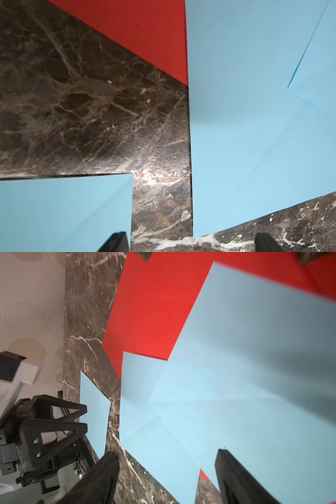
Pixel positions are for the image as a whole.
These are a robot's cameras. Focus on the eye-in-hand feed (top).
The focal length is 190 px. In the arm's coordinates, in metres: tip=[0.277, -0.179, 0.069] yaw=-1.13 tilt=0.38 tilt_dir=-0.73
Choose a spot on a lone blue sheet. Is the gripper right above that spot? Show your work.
Lone blue sheet: at (21, 229)
Spot straight below the gripper: (164, 179)
Error right in the image ≈ -0.093 m
Error up in the image ≈ -0.016 m
Image right, in the arm's axes = (cos(yaw), sin(yaw)) = (cos(-1.13), sin(-1.13)) = (0.427, -0.904)
Image up, in the arm's axes = (-sin(yaw), cos(yaw)) = (0.904, 0.427)
Move = error right · image right + error up · image up = -0.093 · (0.427, -0.904) + (-0.016) · (0.904, 0.427) = (-0.054, 0.077) m
Target = tip + move = (0.277, -0.179) + (-0.054, 0.077) = (0.223, -0.102) m
Length of the move = √((-0.054)² + 0.077²) = 0.094 m
Lined up (within 0.02 m)? 0.094 ≥ 0.02, so no
